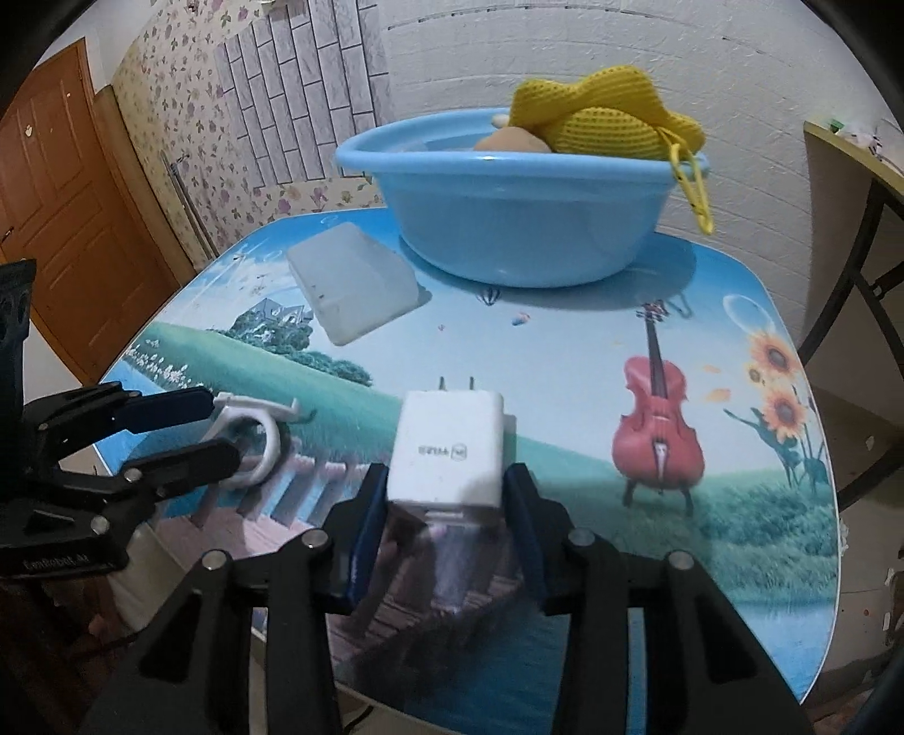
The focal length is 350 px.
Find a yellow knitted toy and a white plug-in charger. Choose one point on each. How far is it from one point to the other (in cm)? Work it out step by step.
Yellow knitted toy: at (610, 113), depth: about 10.8 cm
White plug-in charger: at (447, 453), depth: about 11.3 cm
Gap in the image plane: about 16.1 cm
Depth gap = 11.3 - 10.8 = 0.5 cm
Total distance = sqrt(gap in the image plane^2 + depth gap^2) = sqrt(16.1^2 + 0.5^2) = 16.1 cm
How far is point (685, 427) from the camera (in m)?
0.133
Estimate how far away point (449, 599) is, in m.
0.103
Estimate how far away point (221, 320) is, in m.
0.242
